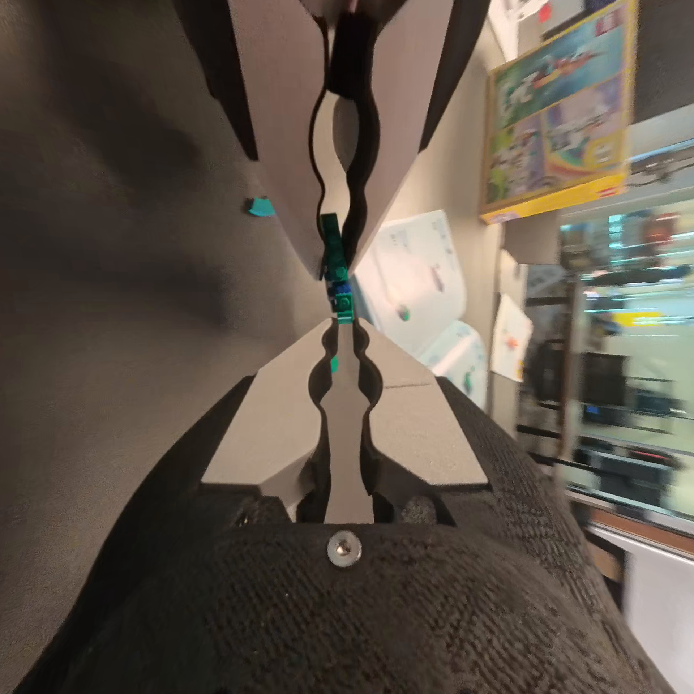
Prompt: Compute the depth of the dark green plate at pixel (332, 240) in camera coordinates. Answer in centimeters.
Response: Approx. 13.8 cm.

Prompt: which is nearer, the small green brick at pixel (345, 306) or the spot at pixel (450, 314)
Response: The small green brick at pixel (345, 306).

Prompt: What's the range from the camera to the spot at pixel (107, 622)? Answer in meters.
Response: Approx. 0.042 m.

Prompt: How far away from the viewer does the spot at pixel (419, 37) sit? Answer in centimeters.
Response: Approx. 9.0 cm.

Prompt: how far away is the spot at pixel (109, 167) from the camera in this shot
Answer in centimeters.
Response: Approx. 11.3 cm.

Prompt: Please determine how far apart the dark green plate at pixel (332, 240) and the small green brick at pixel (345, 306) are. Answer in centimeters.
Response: Approx. 3.1 cm.

